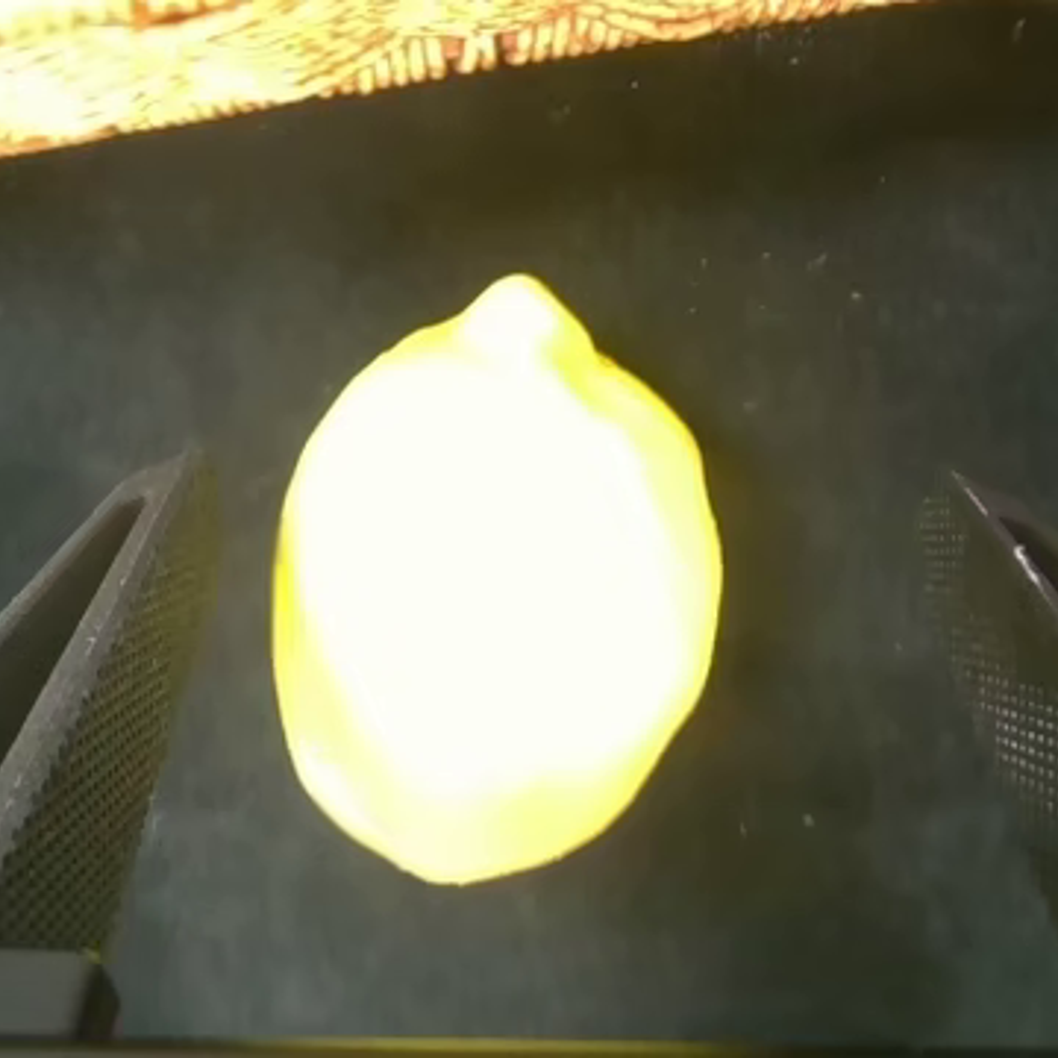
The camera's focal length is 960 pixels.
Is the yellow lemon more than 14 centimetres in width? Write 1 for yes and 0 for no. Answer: 0
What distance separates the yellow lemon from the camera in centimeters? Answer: 11.6 centimetres from the camera.
